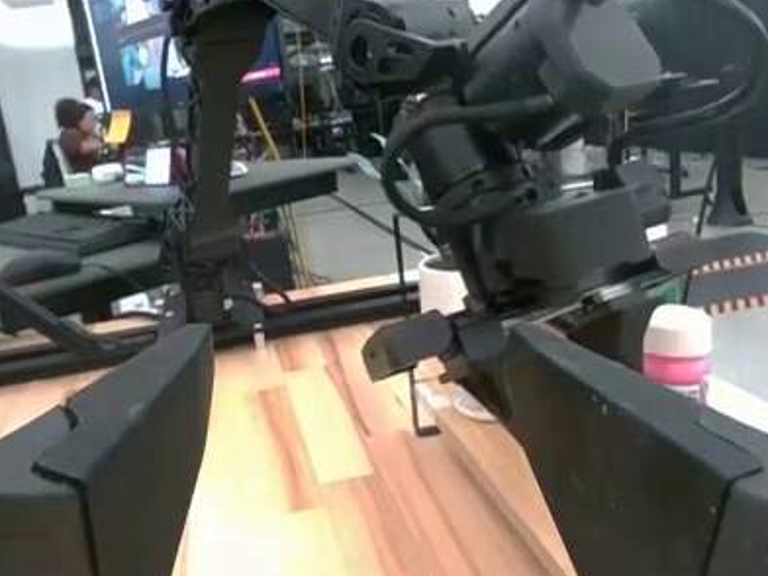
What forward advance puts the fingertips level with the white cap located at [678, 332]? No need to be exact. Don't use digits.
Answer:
twenty-one centimetres
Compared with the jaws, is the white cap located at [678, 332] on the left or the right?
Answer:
right
